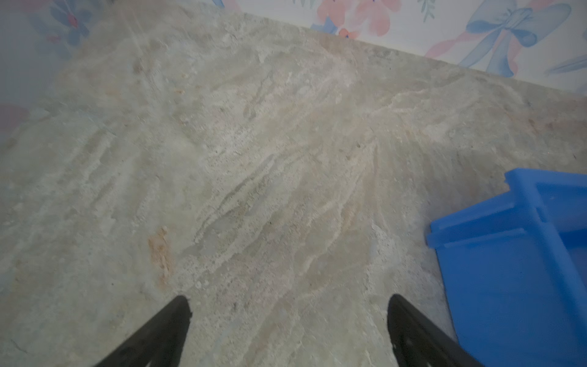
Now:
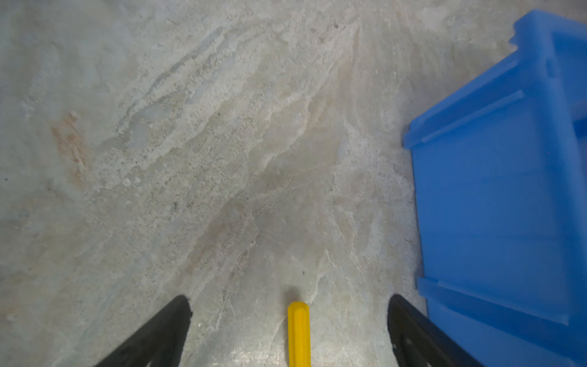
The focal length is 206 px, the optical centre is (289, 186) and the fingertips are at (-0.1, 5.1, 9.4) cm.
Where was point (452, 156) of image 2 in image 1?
[475, 266]
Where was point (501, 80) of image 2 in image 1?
[504, 216]
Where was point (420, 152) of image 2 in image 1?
[444, 253]
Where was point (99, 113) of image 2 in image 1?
[182, 226]
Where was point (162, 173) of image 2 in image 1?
[225, 276]
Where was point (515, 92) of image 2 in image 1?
[517, 228]
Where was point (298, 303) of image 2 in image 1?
out of view
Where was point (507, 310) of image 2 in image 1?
out of view
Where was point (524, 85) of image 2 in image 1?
[523, 224]
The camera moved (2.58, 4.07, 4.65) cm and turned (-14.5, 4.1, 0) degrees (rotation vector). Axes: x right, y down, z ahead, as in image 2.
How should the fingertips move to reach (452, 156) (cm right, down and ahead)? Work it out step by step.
In image 1: (475, 266)
Lens distortion: small, but non-square pixels can throw off triangulation
Depth by eye ≈ 17.1 cm
Right of the camera = (x - centre x) × depth / focal length = (452 - 289) × 17.1 / 206 = 13.5 cm
Down from the camera = (y - centre y) × depth / focal length = (156 - 186) × 17.1 / 206 = -2.5 cm
Offset = (right, down, depth) - fingertips = (13.5, -2.5, 17.1) - (-0.1, 5.1, 9.4) = (13.6, -7.6, 7.7) cm
Is that point where the fingertips would close? no
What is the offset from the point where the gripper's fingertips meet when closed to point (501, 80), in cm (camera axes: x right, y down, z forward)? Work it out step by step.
In image 1: (504, 216)
Lens distortion: small, but non-square pixels can throw off triangulation
Depth by eye ≈ 13.0 cm
Right of the camera ≈ 13.4 cm
Down from the camera ≈ -6.3 cm
Offset = (right, down, depth) - fingertips = (13.4, -6.3, 13.0) - (-0.1, 5.1, 9.4) = (13.5, -11.4, 3.6) cm
Is that point where the fingertips would close? no
